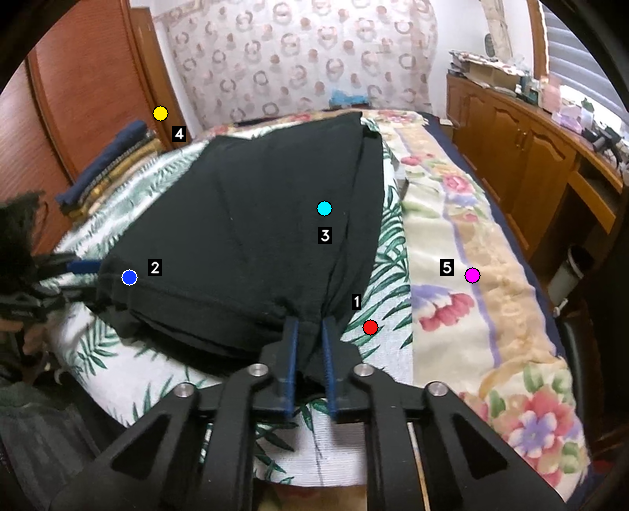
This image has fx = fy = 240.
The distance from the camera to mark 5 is 16in.
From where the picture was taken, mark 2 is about 6in away.
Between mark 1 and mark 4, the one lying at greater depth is mark 4.
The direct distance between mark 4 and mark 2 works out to 60in.
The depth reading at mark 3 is 7in.
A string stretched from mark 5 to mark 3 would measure 16in.
